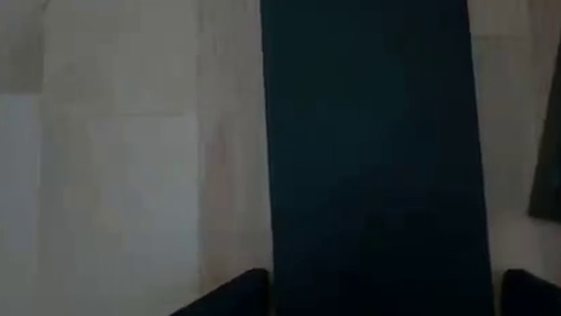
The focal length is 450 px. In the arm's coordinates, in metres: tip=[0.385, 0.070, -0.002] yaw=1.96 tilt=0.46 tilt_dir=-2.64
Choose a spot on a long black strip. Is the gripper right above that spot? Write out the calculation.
Long black strip: at (385, 290)
Going straight down, the gripper lands at: (385, 291)
Offset right in the image ≈ 0.000 m
Offset up in the image ≈ 0.000 m
Image right, in the arm's axes = (cos(yaw), sin(yaw)) = (cos(1.96), sin(1.96)) = (-0.379, 0.925)
Image up, in the arm's axes = (-sin(yaw), cos(yaw)) = (-0.925, -0.379)
Move = offset right × image right + offset up × image up = 0.000 × (-0.379, 0.925) + 0.000 × (-0.925, -0.379) = (0.000, 0.000) m
Target = tip + move = (0.385, 0.070) + (0.000, 0.000) = (0.385, 0.070) m
Length of the move = √(0.000² + 0.000²) = 0.000 m
Lined up (within 0.02 m)? 0.000 < 0.02, so yes
